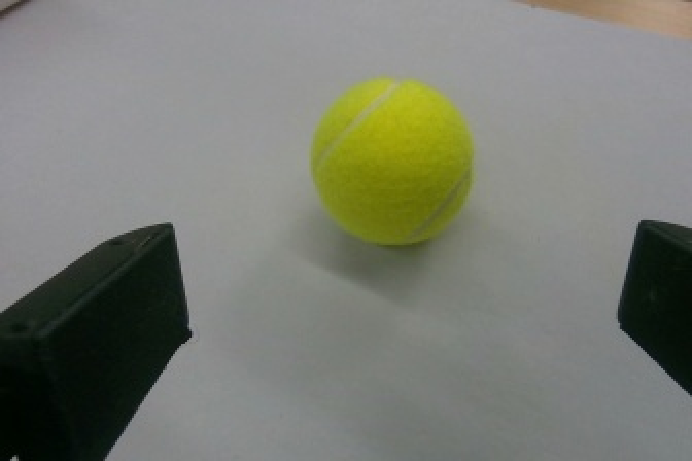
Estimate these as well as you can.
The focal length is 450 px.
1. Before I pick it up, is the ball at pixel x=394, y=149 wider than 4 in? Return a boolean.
false
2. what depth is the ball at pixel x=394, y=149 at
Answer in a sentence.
The distance between the lens and the ball at pixel x=394, y=149 is 15.6 cm.
